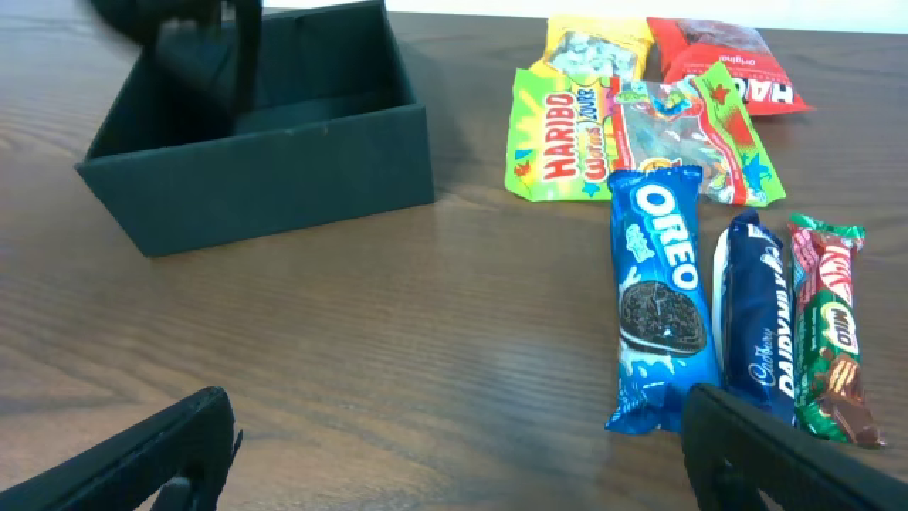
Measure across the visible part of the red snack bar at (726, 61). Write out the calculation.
Actual size ≈ 13.1 cm
Endpoints: (653, 34), (791, 86)
Size in the image = √((791 − 653)² + (86 − 34)²) = 147 px
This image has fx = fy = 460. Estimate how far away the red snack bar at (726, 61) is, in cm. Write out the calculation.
Depth = focal length × actual size ÷ size in the image = 460 × 13.1 ÷ 147 = 41.0 cm
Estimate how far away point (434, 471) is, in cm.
21.1
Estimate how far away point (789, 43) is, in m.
0.48
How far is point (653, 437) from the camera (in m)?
0.22
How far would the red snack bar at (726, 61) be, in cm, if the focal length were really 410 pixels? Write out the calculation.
Depth = focal length × actual size ÷ size in the image = 410 × 13.1 ÷ 147 = 36.5 cm
